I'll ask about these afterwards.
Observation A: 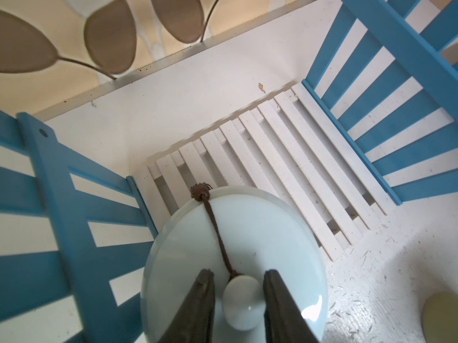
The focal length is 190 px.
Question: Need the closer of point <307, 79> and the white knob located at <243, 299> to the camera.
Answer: The white knob located at <243, 299>.

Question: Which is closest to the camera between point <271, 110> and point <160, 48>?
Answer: Point <271, 110>.

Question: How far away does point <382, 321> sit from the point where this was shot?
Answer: Roughly 0.215m.

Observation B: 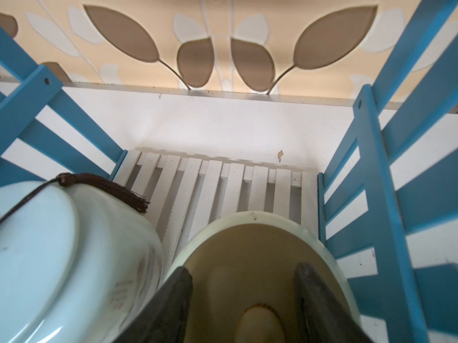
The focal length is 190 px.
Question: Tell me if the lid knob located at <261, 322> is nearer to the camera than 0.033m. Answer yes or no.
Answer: No.

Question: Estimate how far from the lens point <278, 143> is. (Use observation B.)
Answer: Roughly 0.296m.

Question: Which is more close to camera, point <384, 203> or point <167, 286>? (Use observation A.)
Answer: Point <167, 286>.

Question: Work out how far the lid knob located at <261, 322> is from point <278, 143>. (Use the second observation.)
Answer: Roughly 0.248m.

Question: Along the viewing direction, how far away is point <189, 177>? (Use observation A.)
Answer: Roughly 0.250m.

